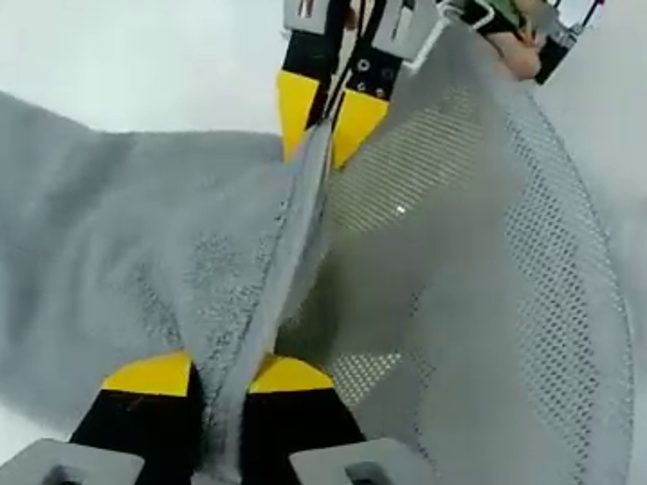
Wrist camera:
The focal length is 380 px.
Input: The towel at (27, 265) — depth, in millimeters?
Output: 169 mm
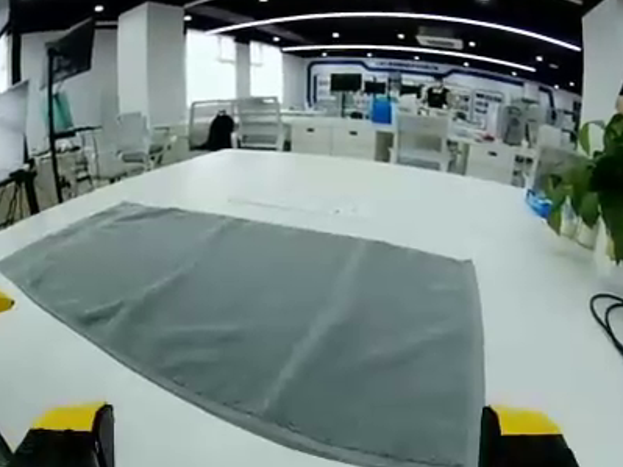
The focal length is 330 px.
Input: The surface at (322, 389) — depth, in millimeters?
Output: 237 mm
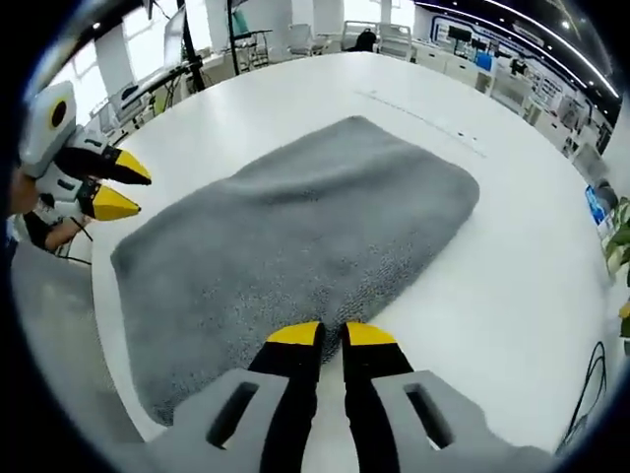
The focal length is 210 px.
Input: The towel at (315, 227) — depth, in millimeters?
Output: 165 mm
